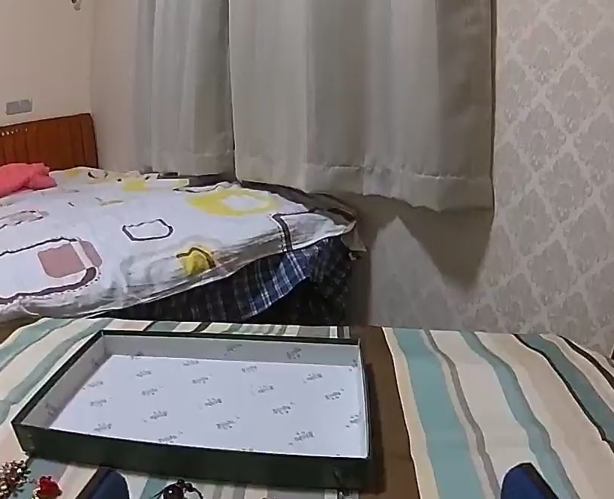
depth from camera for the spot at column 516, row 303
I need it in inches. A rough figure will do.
37 inches
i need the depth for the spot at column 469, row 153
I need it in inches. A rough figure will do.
36 inches
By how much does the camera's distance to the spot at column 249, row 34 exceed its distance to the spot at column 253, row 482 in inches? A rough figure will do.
38 inches
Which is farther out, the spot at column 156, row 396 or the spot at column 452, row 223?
the spot at column 452, row 223
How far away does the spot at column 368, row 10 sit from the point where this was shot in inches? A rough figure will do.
41 inches
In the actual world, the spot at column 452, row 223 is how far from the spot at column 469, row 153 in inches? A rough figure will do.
7 inches
